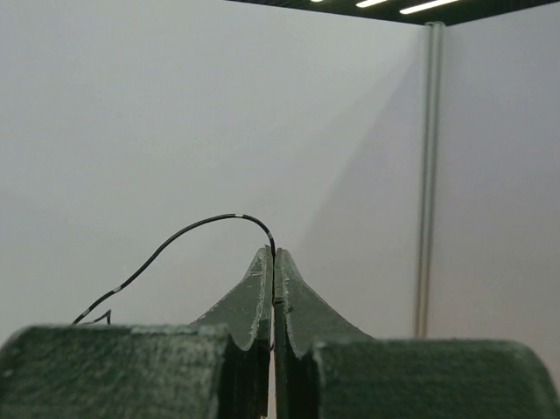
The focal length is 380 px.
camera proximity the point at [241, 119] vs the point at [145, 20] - the point at [145, 20]
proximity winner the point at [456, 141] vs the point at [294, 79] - the point at [294, 79]
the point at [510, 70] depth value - 78.4 cm
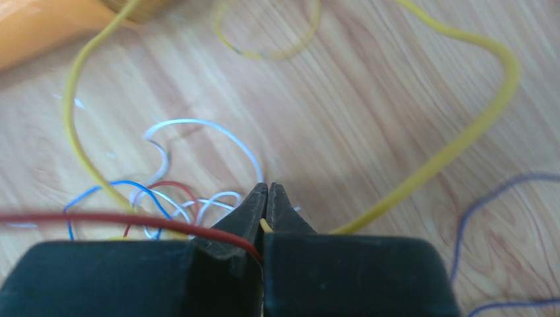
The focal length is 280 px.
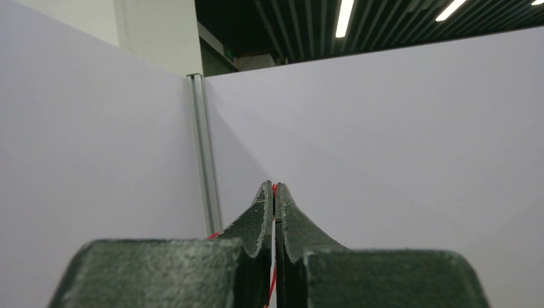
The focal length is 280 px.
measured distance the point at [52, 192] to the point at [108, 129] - 11.3 cm
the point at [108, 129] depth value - 38.1 cm
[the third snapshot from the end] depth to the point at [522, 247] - 83.2 cm
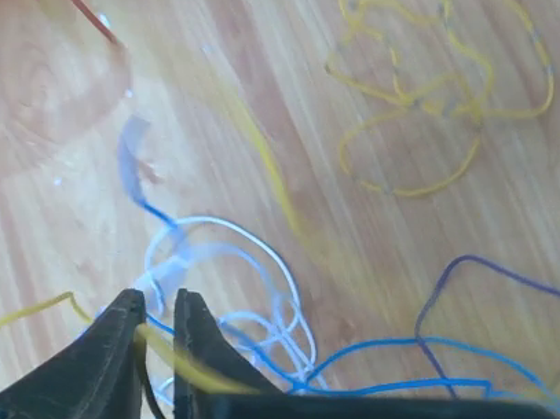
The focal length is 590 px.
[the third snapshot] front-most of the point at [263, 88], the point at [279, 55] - the point at [263, 88]
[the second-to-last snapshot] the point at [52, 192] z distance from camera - 29.9 cm
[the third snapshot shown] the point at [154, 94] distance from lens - 48.8 cm
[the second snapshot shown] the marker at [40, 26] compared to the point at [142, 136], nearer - the marker at [40, 26]
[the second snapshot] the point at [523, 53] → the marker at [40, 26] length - 22.4 cm
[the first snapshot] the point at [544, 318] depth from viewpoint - 82.1 cm
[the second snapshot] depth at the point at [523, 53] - 12.5 cm
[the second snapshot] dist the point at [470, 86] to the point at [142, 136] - 17.7 cm
